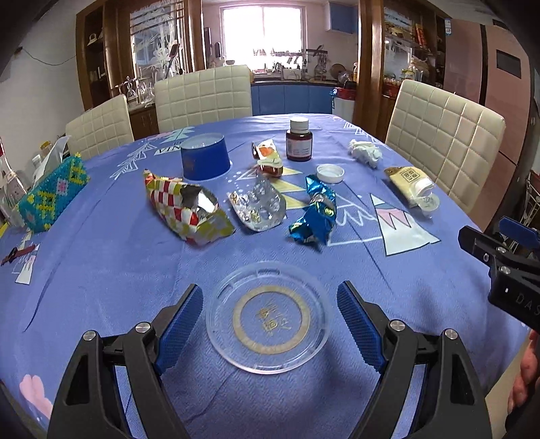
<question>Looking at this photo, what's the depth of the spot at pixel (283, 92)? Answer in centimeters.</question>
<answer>Depth: 260.1cm.</answer>
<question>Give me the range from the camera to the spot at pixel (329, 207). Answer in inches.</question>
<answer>Estimated at 7.9in.</answer>
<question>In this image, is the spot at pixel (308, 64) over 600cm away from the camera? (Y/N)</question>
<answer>N</answer>
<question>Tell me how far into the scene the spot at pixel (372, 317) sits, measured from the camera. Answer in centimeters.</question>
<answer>7.8cm, roughly.</answer>
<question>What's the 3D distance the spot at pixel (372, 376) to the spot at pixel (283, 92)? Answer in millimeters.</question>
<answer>That's roughly 3294mm.</answer>
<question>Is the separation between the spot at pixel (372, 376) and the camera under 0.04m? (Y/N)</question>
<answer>N</answer>
